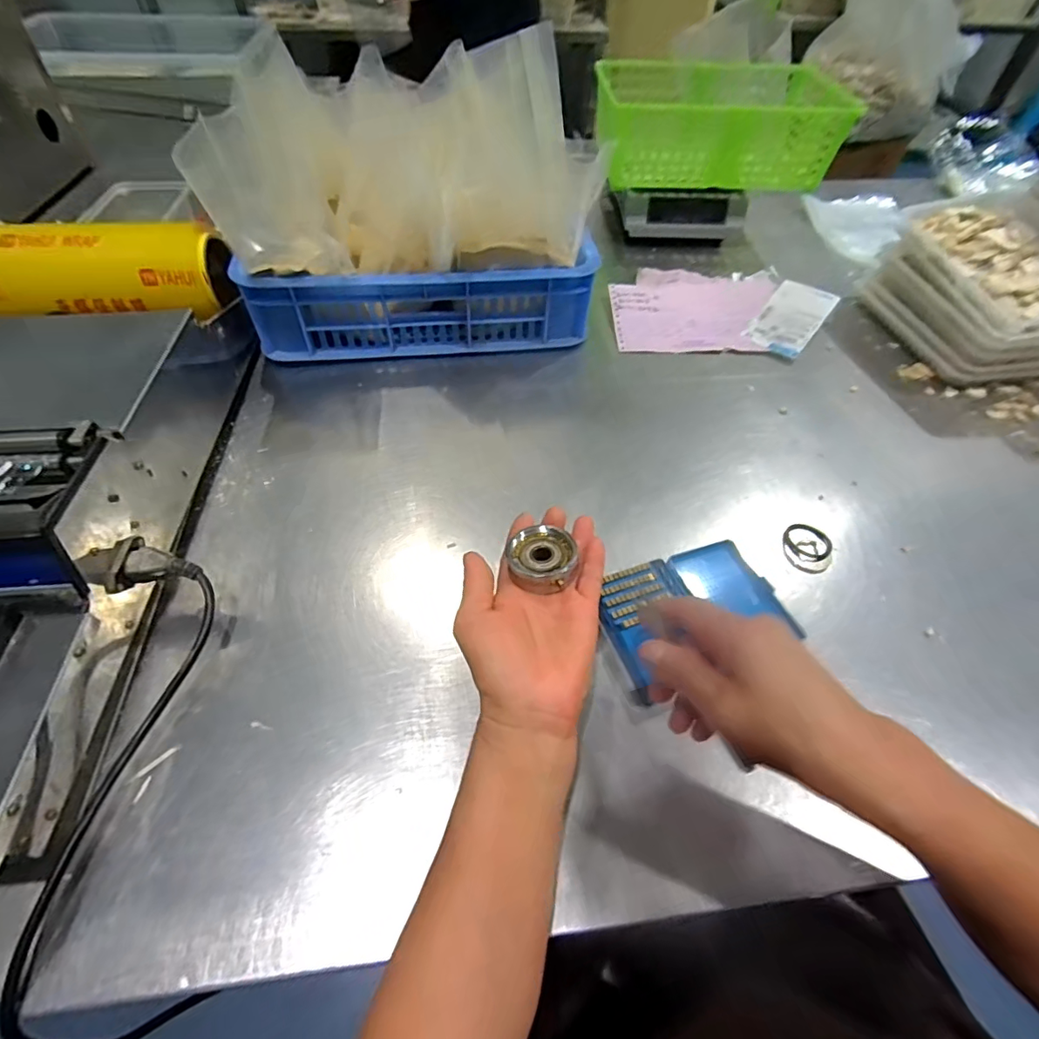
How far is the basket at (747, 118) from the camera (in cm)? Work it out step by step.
Edge pixels: (596, 121), (859, 121)
Actual span ≈ 40.9 cm
Span in the image = 859 − 596 = 263 px
Focal length ≈ 510 px
Distance = focal length × actual span / span in the image = 510 × 40.9 / 263 = 79.3 cm
